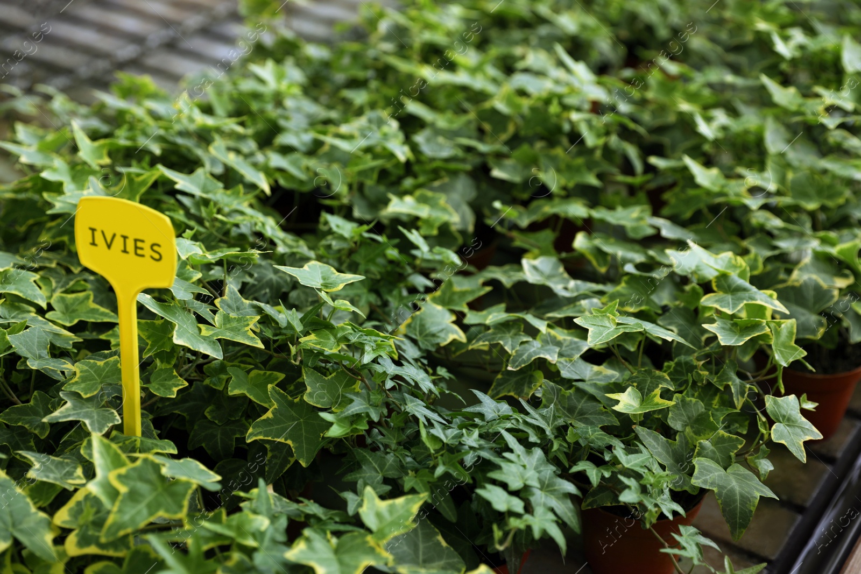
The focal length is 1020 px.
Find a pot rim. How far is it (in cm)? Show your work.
Position in the image: (657, 521)
Edges: (581, 510), (701, 505)
Size in pixels = √((701 - 581)² + (510 - 505)²) = 120 px
True size ≈ 7.8 cm
Distance from the camera = focal length × true size / size in pixels = 1020 × 7.8 / 120 = 66.3 cm
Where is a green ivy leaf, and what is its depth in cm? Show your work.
Position in the image: (320, 276)
Edges: (275, 268), (364, 278)
Size in pixels = √((364 - 275)² + (278 - 268)²) = 90 px
True size ≈ 5.9 cm
Distance from the camera = focal length × true size / size in pixels = 1020 × 5.9 / 90 = 66.9 cm
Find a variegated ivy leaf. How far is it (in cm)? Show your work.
Position in the image: (145, 497)
Edges: (101, 529), (183, 477)
Size in pixels = √((183 - 101)² + (529 - 477)²) = 97 px
True size ≈ 5.1 cm
Distance from the camera = focal length × true size / size in pixels = 1020 × 5.1 / 97 = 53.6 cm
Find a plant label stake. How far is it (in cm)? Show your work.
Position in the image: (128, 272)
Edges: (120, 199), (139, 436)
Size in pixels = √((139 - 120)² + (436 - 199)²) = 238 px
True size ≈ 13.3 cm
Distance from the camera = focal length × true size / size in pixels = 1020 × 13.3 / 238 = 57.0 cm
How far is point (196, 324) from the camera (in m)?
0.640
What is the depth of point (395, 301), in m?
0.762
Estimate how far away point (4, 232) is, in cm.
85.2
